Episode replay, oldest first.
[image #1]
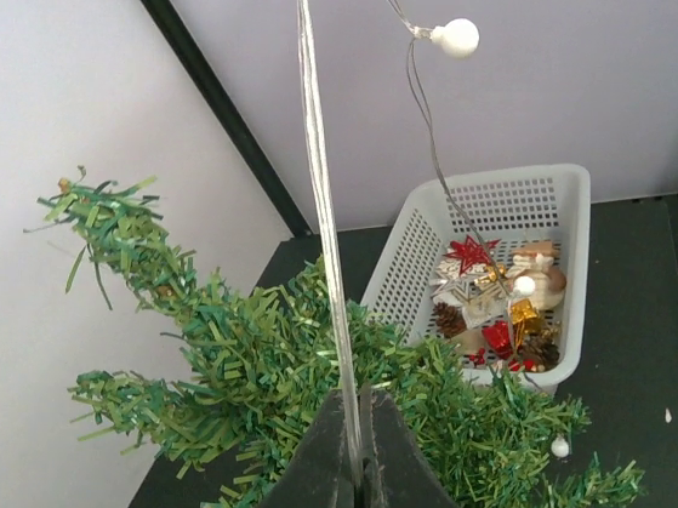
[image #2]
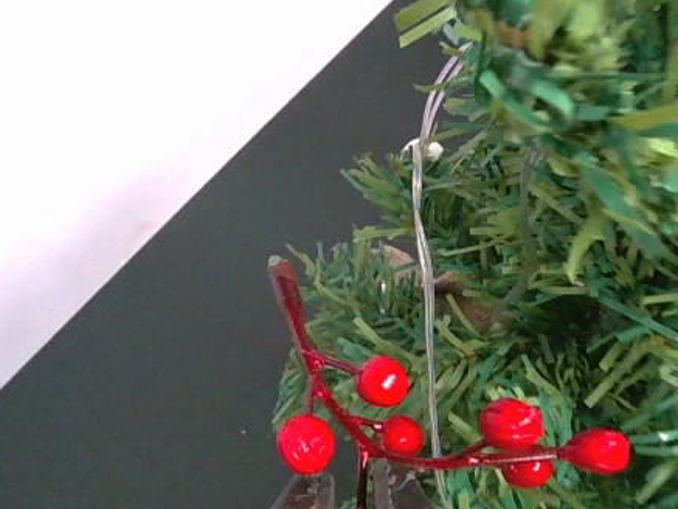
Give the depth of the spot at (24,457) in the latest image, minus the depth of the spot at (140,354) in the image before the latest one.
-209 millimeters.

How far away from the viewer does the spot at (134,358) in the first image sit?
719 millimeters.

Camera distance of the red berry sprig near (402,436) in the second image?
97 millimeters.

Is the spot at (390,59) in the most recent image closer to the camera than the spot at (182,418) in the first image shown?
No.

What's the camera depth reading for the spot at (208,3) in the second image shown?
611 millimeters.

